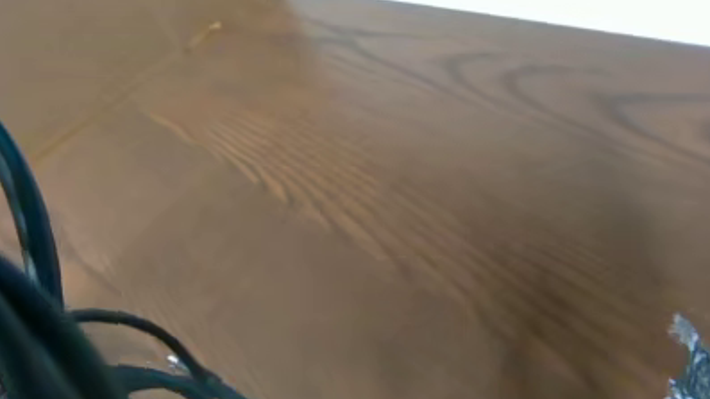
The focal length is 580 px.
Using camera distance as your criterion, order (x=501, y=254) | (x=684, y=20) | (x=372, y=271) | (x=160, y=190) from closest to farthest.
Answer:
(x=501, y=254) → (x=372, y=271) → (x=684, y=20) → (x=160, y=190)

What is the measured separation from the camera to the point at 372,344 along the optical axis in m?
0.439

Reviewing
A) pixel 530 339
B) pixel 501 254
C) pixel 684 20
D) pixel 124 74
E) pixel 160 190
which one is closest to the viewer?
pixel 530 339

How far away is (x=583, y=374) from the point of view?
0.362m

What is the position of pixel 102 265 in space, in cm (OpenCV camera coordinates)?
(-27.7, 7.3, 64.5)

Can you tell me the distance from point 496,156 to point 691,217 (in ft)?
0.568

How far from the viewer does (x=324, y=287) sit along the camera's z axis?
0.498m

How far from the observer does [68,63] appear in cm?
91.0

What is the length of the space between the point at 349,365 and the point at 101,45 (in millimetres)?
734

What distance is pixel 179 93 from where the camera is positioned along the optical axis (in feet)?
2.913

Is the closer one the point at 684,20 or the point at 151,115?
the point at 684,20

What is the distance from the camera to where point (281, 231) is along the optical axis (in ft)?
1.875

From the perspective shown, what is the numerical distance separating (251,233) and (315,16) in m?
0.450

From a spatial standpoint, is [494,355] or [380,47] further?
[380,47]

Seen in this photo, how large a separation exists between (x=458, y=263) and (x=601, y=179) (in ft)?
0.446

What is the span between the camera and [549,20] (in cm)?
65.2

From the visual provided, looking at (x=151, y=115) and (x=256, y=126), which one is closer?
(x=256, y=126)

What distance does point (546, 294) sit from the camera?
1.351 ft

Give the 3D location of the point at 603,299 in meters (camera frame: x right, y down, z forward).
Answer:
(0.170, 0.069, 0.392)

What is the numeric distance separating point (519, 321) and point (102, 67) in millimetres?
805

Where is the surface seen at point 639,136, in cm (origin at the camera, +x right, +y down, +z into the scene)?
(24.0, -5.3, 48.2)

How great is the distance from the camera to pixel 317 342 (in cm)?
45.9

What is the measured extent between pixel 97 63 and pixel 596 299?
2.762 ft
